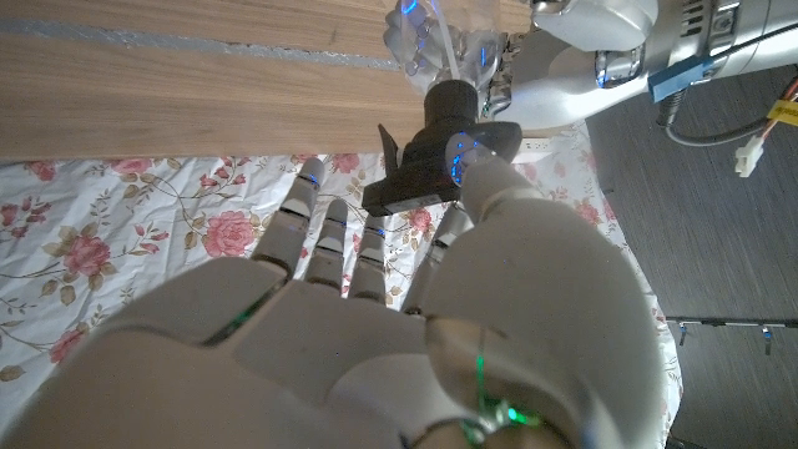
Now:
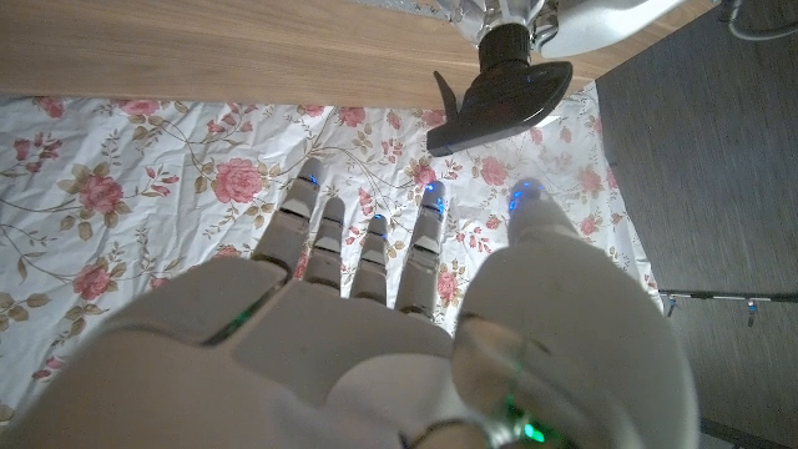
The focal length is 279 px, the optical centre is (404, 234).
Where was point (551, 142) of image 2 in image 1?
[546, 177]
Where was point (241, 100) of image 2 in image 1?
[234, 153]
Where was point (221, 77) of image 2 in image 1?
[214, 135]
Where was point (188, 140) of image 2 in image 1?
[180, 195]
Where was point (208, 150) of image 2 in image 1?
[200, 204]
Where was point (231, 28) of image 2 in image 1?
[222, 92]
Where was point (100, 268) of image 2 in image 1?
[80, 334]
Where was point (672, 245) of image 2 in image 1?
[677, 270]
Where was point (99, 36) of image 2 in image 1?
[91, 106]
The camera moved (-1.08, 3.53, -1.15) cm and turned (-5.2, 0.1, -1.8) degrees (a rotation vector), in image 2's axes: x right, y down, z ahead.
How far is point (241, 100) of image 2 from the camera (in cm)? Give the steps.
In image 1: (234, 153)
Lens distortion: small, but non-square pixels can throw off triangulation
Depth ≈ 52.7 cm
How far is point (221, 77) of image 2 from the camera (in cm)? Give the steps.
In image 1: (214, 135)
Lens distortion: small, but non-square pixels can throw off triangulation
Depth ≈ 46.1 cm
